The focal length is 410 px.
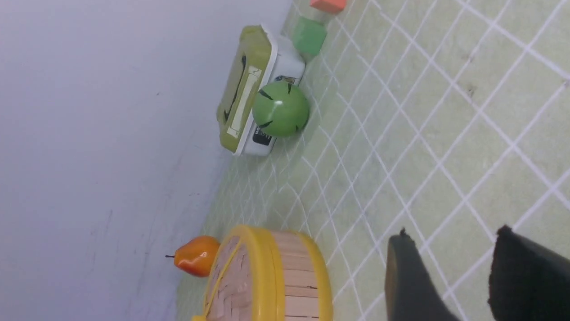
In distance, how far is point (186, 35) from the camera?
70.1 cm

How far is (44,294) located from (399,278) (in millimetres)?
991

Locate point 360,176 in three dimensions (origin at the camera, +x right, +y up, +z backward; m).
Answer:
(0.070, -0.015, -0.379)

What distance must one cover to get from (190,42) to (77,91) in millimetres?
211

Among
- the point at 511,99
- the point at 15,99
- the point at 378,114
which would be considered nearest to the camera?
the point at 511,99

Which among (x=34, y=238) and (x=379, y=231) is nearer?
(x=379, y=231)

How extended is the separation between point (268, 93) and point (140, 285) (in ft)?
2.104

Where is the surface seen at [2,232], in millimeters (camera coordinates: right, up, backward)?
(-549, -141, -795)

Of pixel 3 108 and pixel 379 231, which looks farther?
pixel 3 108

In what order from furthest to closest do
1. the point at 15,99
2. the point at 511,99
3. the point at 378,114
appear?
the point at 15,99, the point at 378,114, the point at 511,99

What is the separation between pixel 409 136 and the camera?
326 millimetres

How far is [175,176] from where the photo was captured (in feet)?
2.705

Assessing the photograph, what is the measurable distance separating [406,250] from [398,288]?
0.062 ft

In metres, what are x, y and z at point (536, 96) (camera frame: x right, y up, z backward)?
(0.143, 0.037, -0.233)

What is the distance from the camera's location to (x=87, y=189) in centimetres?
79.6

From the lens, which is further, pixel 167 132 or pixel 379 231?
pixel 167 132

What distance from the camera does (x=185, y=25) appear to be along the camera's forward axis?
2.273 feet

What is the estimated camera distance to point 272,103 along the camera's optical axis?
19.73 inches

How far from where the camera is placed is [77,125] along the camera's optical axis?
0.734 metres

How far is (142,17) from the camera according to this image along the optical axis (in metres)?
0.672

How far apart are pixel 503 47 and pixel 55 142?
0.732m

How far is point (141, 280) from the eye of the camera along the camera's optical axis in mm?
926

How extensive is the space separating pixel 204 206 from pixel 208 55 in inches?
12.74
